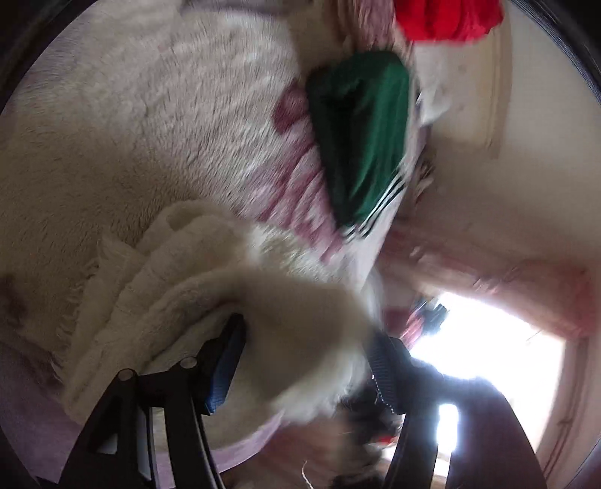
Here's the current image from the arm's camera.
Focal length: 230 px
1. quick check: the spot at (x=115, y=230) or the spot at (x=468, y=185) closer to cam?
spot at (x=115, y=230)
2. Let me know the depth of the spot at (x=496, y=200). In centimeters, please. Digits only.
108.8
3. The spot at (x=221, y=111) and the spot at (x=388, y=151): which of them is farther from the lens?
spot at (x=388, y=151)
